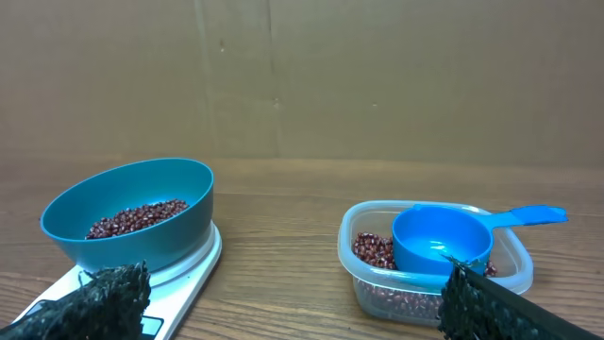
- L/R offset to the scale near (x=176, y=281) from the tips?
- Left by 13 cm
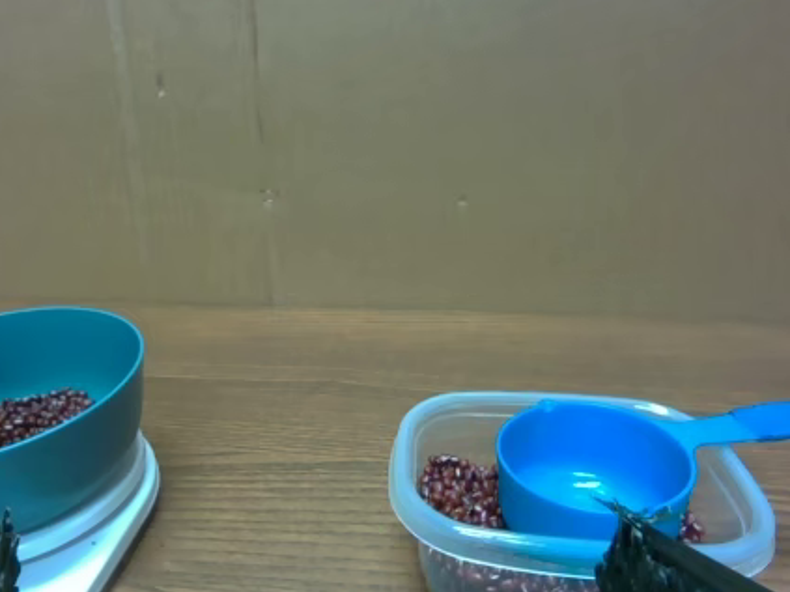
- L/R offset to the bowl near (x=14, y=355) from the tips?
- Left by 20 cm
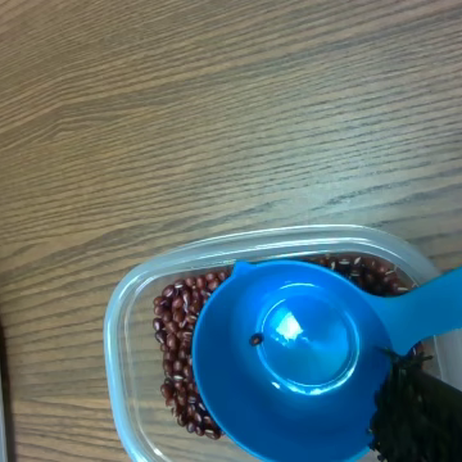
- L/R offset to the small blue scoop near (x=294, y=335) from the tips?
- Right by 5 cm
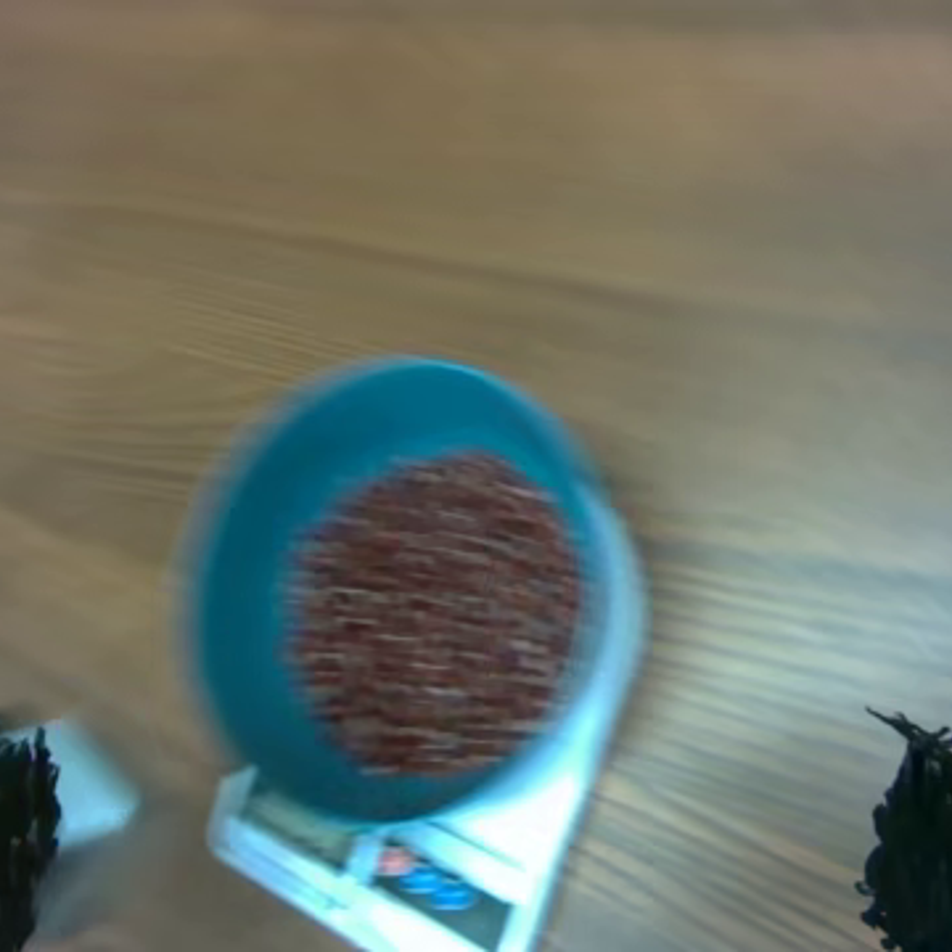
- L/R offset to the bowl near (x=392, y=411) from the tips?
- Left by 4 cm
